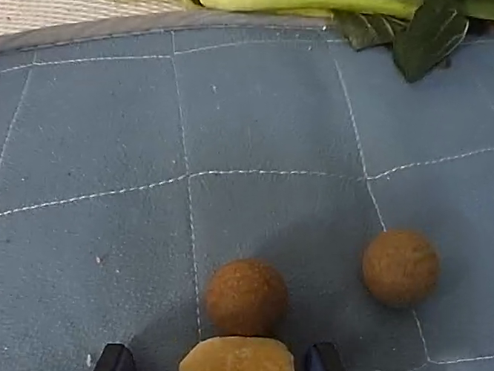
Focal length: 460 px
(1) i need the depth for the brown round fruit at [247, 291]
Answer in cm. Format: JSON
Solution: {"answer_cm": 11.1}
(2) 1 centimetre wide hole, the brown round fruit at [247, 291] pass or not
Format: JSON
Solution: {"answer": false}
